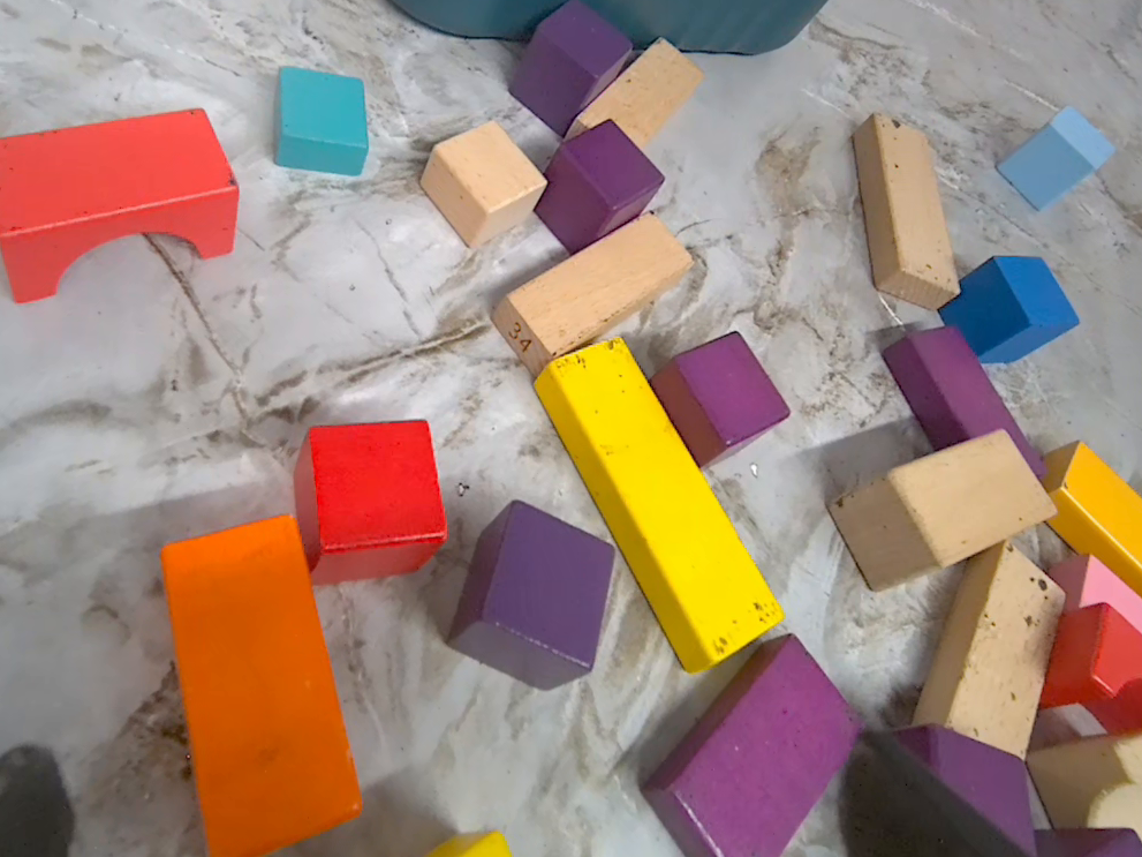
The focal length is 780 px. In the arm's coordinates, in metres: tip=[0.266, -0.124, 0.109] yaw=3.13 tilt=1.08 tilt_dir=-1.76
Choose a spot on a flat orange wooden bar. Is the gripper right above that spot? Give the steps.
Flat orange wooden bar: at (251, 690)
Where the gripper would land: (354, 807)
Offset right in the picture ≈ -0.021 m
Offset up in the picture ≈ 0.019 m
Picture right, in the arm's axes = (cos(yaw), sin(yaw)) = (cos(3.13), sin(3.13)) = (-1.000, 0.012)
Picture up, in the arm's axes = (-sin(yaw), cos(yaw)) = (-0.012, -1.000)
Move = offset right · picture right + offset up · picture up = -0.021 · (-1.000, 0.012) + 0.019 · (-0.012, -1.000) = (0.021, -0.019) m
New position = tip + move = (0.266, -0.124) + (0.021, -0.019) = (0.287, -0.143) m
Distance to move = √(0.021² + (-0.019)²) = 0.028 m
Lined up (within 0.02 m)? 0.028 ≥ 0.02, so no
